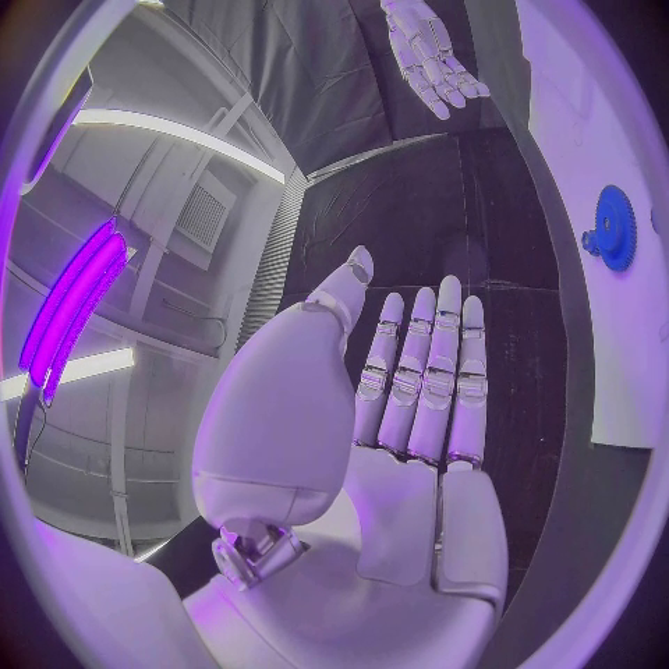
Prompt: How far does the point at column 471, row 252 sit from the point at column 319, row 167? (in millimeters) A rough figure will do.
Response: 1250

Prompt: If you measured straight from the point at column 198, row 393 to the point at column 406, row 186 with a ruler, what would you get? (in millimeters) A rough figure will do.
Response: 2037

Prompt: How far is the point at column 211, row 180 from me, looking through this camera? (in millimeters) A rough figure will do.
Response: 1335

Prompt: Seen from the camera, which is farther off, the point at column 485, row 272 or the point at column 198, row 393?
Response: point at column 198, row 393

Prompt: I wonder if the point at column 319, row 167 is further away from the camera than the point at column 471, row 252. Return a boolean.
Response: true

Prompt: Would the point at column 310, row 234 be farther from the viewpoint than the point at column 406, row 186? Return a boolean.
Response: true

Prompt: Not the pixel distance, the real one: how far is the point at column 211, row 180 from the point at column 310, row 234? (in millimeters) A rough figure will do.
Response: 1231

